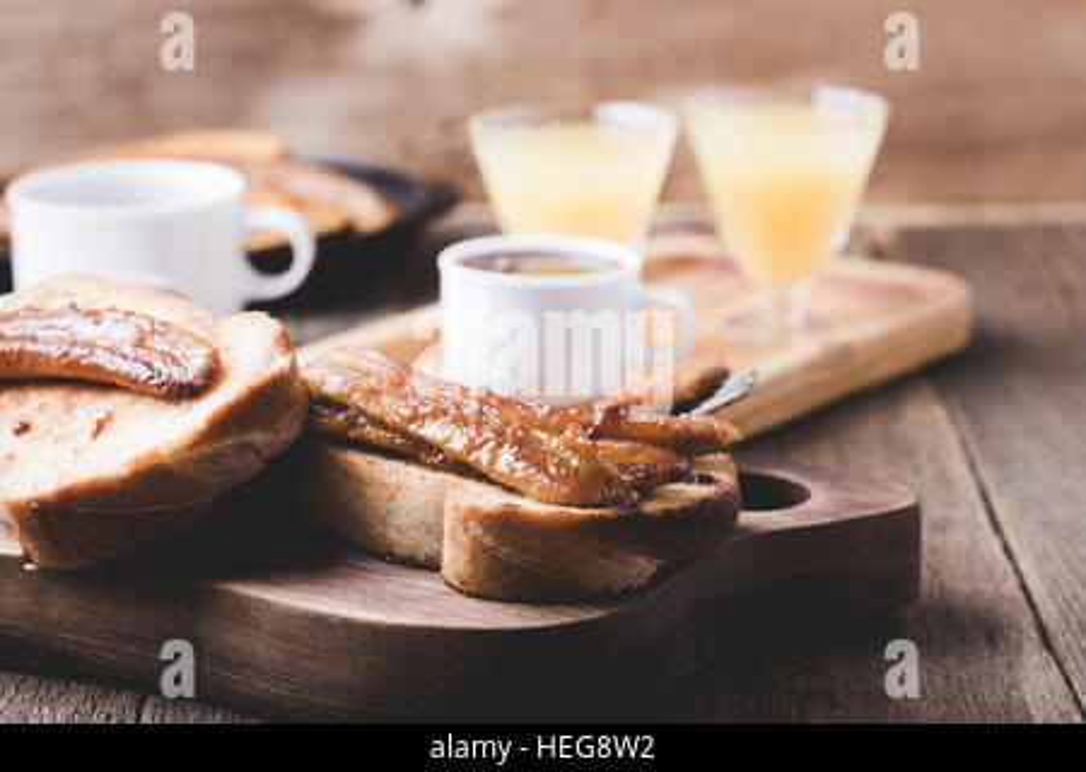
Of the white espresso cup at (551, 317) and the bread slice at (510, 527), which sits deeper in the scene?
A) the bread slice
B) the white espresso cup
B
Can you estimate how wide the juice glass at (783, 182) actually is?
A) 65 mm
B) 40 mm
A
i need the depth for the juice glass at (783, 182)
A) 926 mm
B) 4417 mm
C) 2023 mm
A
The juice glass at (783, 182): how long?
A) 145 mm
B) 67 mm
C) 99 mm
D) 214 mm
C
